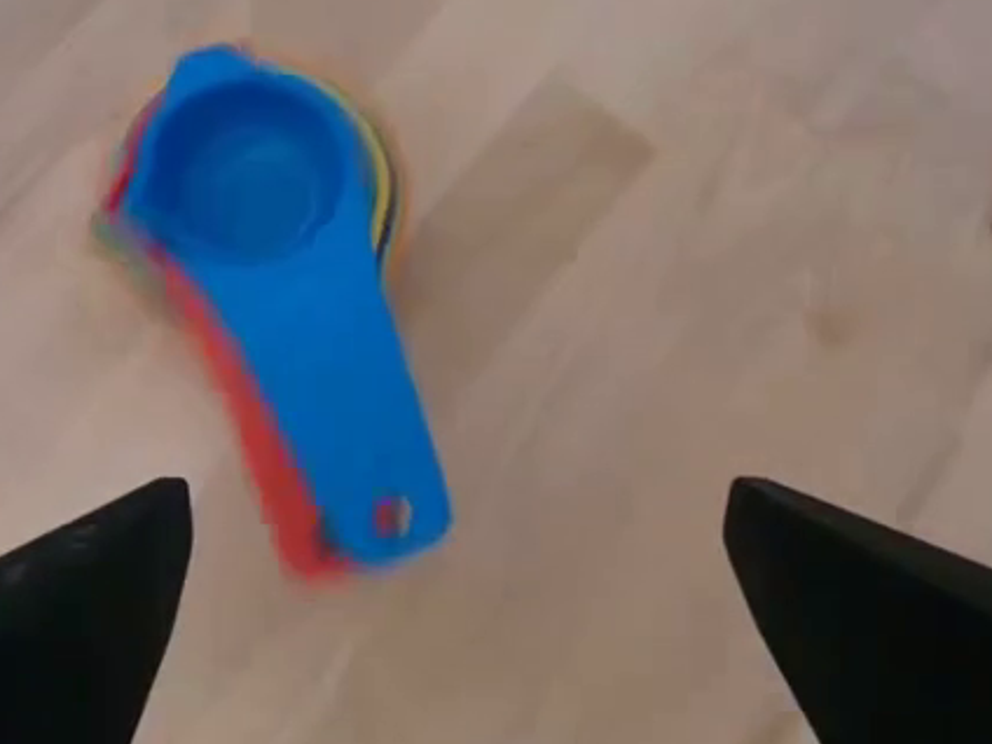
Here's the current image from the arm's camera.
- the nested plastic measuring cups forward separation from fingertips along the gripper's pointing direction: 8.1 cm
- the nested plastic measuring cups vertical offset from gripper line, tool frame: up by 1.0 cm
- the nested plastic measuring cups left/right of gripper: left
